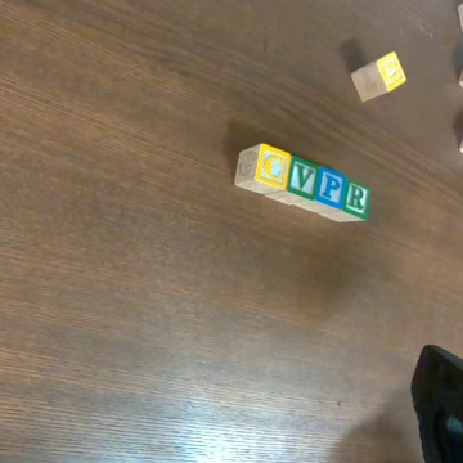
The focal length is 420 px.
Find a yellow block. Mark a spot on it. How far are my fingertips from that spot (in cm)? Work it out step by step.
Where the fingertips would meet: pixel (177, 380), depth ≈ 9.5 cm
Yellow block: pixel (389, 64), depth ≈ 38.7 cm
Forward = object depth - fingertip depth = 38.7 - 9.5 = 29.2 cm
Right of the fingertips ≈ 19.4 cm
Down from the fingertips ≈ -19.0 cm
Straight-line distance = √(forward² + right² + down²) = √(29.2² + 19.4² + (-19.0)²) = 39.9 cm
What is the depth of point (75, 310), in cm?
28.2
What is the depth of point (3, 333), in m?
0.263
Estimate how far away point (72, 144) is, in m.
0.286
